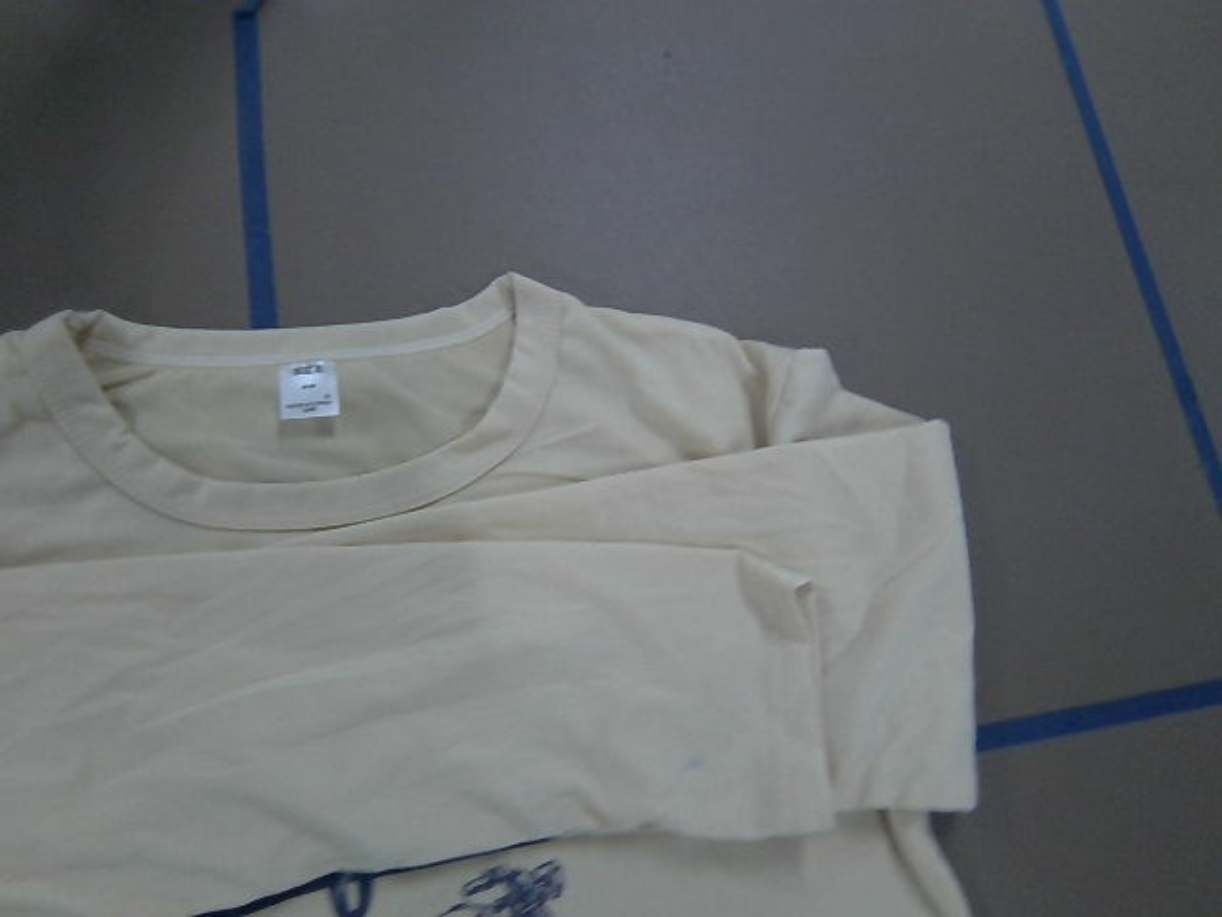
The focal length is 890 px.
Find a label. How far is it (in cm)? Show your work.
Pixel: (308, 383)
Opposite edges: (279, 391), (337, 387)
Size in the image = sqrt((337 - 279)**2 + (391 - 387)**2) = 58 px
Actual size ~ 2.1 cm
Distance = focal length * actual size / size in the image = 890 * 2.1 / 58 = 32.2 cm
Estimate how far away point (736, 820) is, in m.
0.314
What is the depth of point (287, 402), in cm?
33.2
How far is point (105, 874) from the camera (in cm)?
28.1
